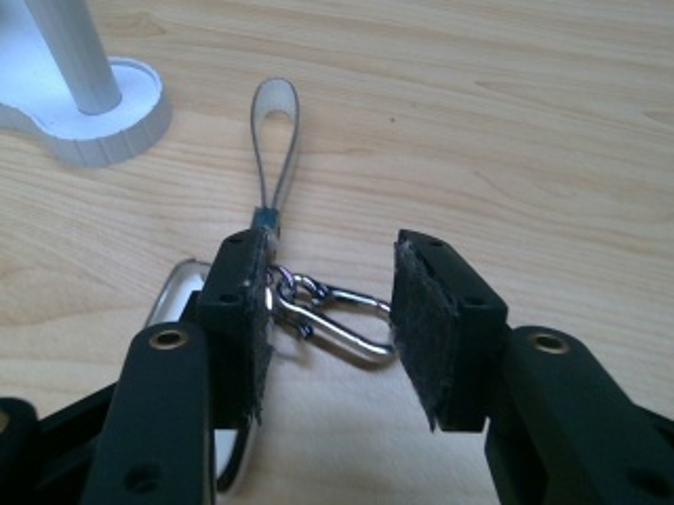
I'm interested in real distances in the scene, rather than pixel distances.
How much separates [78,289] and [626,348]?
0.188 m

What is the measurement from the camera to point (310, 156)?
200 mm

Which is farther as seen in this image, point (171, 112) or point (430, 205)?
point (171, 112)

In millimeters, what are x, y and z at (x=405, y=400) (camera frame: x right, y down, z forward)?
(21, 46, 143)

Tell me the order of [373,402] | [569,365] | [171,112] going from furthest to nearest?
[171,112], [373,402], [569,365]

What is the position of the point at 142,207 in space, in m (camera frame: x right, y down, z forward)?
(-0.079, -0.019, 0.180)

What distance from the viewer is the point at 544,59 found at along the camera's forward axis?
0.808ft

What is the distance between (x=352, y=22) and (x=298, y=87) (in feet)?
0.217

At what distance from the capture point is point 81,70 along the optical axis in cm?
17.7

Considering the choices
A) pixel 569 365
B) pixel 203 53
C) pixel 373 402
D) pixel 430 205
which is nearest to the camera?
pixel 569 365

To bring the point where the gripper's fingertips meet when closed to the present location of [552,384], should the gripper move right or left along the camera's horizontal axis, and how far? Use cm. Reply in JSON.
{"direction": "right", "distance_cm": 3.0}

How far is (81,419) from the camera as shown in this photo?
0.059 metres

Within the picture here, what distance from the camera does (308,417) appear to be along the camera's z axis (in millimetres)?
139

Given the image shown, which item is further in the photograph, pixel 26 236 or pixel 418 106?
pixel 418 106

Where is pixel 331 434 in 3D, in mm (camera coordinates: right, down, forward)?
(-2, 54, 136)

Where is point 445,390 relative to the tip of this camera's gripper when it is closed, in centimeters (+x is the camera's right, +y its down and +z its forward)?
(2.0, 1.6, -3.5)

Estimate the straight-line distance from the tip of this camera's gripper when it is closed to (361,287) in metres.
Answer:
0.054

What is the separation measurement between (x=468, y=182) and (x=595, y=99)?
88mm

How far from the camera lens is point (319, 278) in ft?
0.544

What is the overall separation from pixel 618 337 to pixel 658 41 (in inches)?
7.46

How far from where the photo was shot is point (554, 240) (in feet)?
0.592

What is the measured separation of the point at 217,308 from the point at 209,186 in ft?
0.421

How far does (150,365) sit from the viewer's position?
0.201ft

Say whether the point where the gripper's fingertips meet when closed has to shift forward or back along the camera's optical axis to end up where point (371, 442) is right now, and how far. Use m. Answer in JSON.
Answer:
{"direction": "forward", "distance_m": 0.023}

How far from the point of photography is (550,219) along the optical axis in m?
0.187

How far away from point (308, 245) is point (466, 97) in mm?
115

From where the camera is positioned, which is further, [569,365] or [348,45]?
[348,45]
